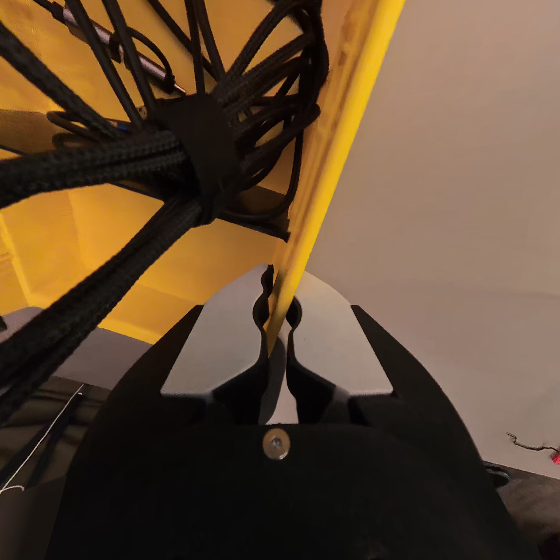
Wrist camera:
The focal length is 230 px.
is the camera less than 40 centimetres away from the pale table at [454, 212]
a) No b) Yes
b
Please determine how far apart the spot at pixel [558, 442] and the slim grey hub at [153, 69] are.
a) 143 centimetres b) 58 centimetres c) 91 centimetres
b
I want to know how far the slim grey hub at [153, 69] is from the camera.
a) 13 centimetres b) 38 centimetres c) 27 centimetres d) 19 centimetres
a
The small red scrap at [556, 457] vs the spot at pixel [248, 224]: how much deeper into the scene is the first?
a) 13 centimetres b) 53 centimetres c) 33 centimetres d) 21 centimetres
d
Does the yellow bin at [342, 145] lie farther from the camera than the spot at pixel [30, 99]?
a) Yes b) No
b
Please determine whether the black strap at [206, 148] is closer to the camera than the spot at pixel [281, 91].
a) Yes b) No
a
From the camera's point of view, which is nearer: the spot at pixel [558, 442] or the spot at pixel [458, 311]?
a) the spot at pixel [558, 442] b) the spot at pixel [458, 311]
b
Find the depth of the spot at pixel [197, 316].
a) 55 centimetres b) 9 centimetres c) 17 centimetres d) 30 centimetres
b
